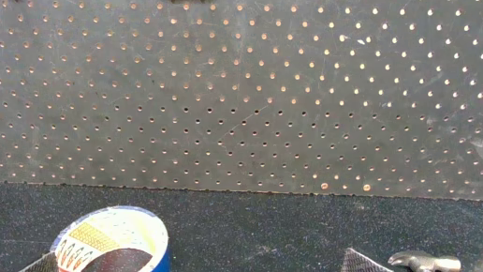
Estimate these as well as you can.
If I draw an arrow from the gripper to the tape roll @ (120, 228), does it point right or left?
left
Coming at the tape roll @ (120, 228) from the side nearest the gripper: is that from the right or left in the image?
right
